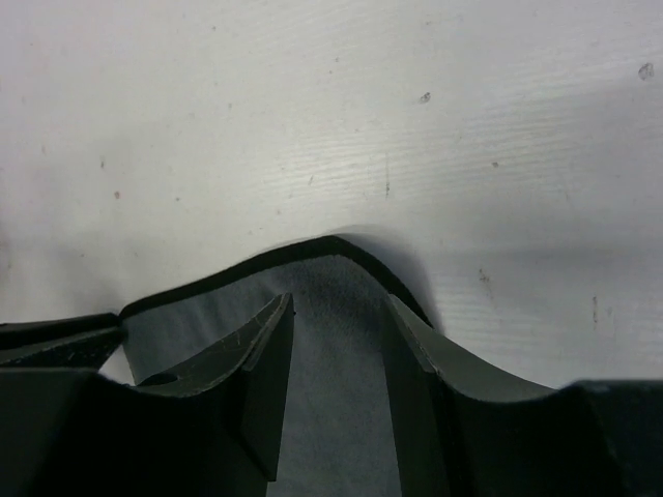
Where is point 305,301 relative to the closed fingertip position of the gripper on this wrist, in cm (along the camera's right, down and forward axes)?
(-1.8, 0.8, 8.1)

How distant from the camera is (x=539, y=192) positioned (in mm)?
156

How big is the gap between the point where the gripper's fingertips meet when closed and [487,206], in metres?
0.075

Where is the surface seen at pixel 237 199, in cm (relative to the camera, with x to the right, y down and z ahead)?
(-6.1, -3.3, 24.2)

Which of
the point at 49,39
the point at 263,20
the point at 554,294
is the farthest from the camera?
the point at 49,39

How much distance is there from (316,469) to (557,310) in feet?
0.599

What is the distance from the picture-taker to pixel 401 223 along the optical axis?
7.49 inches

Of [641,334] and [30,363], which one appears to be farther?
[30,363]

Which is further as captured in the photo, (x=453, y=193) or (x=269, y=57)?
(x=269, y=57)

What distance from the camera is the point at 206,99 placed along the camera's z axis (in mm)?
236

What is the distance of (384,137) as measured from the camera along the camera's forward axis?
0.185 metres

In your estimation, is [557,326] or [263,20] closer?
[557,326]

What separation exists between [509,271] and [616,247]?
39mm

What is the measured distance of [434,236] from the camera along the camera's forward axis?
0.601 ft

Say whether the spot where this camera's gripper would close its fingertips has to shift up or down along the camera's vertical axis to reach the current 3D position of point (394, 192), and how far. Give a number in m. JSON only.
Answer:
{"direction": "up", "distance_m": 0.047}

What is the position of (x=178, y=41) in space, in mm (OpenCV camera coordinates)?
(-95, -125, 237)

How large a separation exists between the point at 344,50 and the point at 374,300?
0.119 meters

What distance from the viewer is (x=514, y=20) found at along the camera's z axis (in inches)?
5.80

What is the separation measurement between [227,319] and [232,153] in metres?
0.108

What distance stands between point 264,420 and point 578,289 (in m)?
0.129

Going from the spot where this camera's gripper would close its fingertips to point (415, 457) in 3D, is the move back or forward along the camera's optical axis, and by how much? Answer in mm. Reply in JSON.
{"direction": "back", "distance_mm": 64}

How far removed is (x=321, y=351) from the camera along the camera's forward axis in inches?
9.14

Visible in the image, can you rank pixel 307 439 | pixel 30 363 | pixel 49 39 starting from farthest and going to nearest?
pixel 49 39
pixel 30 363
pixel 307 439

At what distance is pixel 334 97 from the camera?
0.634ft

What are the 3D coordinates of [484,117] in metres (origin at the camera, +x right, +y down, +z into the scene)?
(0.057, -0.054, 0.161)

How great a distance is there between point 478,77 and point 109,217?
29.0 centimetres

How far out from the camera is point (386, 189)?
0.624 feet
